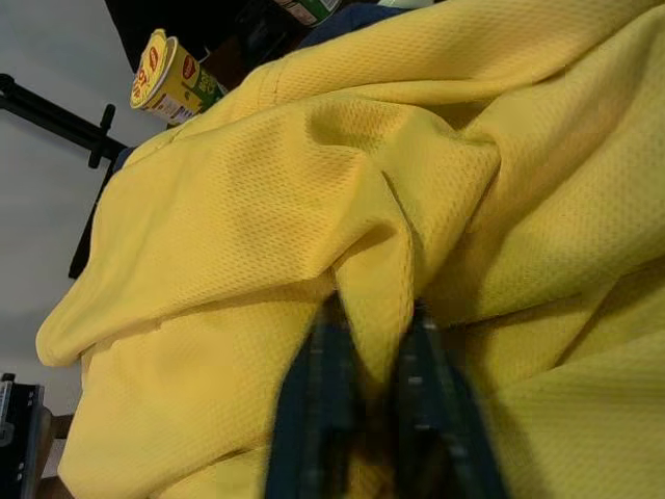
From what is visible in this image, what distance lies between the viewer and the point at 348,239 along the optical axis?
88mm

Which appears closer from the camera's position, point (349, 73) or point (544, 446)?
point (544, 446)

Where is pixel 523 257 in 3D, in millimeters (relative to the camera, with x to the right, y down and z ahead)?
(40, 2, 89)

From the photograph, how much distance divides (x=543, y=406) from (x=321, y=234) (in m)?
0.056

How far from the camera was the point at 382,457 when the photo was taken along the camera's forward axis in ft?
0.257

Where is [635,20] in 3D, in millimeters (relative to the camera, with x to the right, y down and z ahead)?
(61, -46, 85)

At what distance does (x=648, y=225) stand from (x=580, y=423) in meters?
0.039

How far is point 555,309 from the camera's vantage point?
0.091 m

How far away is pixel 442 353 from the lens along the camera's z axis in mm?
76

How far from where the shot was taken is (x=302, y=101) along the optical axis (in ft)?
0.345

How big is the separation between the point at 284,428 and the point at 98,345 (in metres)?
0.107

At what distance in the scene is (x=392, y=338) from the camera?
80 millimetres

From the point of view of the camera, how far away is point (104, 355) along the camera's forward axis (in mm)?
140

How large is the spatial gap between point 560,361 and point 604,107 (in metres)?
0.053

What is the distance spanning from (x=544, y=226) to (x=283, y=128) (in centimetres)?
6.2

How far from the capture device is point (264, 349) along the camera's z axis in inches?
3.74

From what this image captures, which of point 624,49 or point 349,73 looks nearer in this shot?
point 624,49

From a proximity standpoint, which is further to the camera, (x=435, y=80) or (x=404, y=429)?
(x=435, y=80)

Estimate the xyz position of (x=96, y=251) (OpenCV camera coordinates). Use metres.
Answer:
(-0.099, 0.001, 0.175)

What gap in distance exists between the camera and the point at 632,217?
0.256ft

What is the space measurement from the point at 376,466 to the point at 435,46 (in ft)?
0.305
